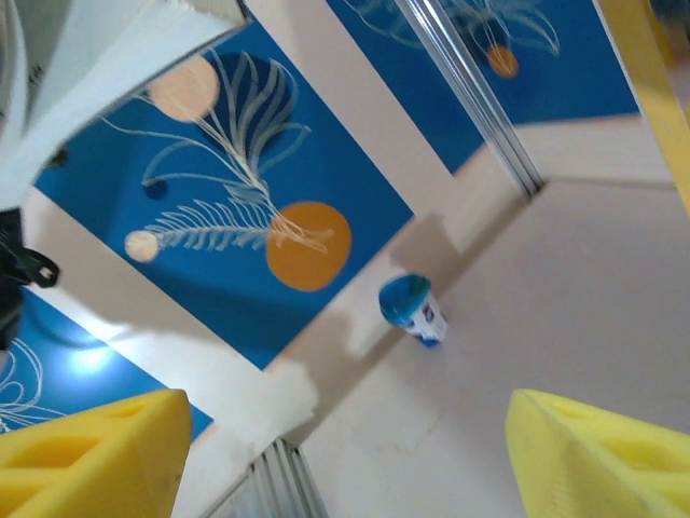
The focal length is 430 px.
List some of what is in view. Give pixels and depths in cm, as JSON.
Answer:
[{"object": "small blue-and-white container", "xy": [415, 310], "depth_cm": 66.9}]

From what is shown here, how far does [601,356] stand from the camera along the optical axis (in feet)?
1.690

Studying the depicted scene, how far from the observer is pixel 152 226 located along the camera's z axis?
0.667 meters

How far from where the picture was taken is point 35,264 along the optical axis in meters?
0.315

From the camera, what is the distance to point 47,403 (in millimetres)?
675

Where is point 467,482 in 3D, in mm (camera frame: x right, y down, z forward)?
(152, 274, 515)

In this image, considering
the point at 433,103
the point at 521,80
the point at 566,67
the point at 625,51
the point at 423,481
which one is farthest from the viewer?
the point at 433,103

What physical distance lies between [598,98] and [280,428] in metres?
0.782

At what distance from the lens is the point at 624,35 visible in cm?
12.9

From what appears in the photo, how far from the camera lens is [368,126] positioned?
748 millimetres

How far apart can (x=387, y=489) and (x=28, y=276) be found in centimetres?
50.4

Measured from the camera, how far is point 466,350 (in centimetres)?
67.0

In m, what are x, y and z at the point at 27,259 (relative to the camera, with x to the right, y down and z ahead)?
(-0.230, 0.000, 0.305)

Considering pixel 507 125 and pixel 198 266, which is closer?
pixel 198 266

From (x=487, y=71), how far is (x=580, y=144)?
204 mm

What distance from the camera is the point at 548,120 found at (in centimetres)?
72.7

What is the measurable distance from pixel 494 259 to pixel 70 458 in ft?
2.553

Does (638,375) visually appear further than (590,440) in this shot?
Yes
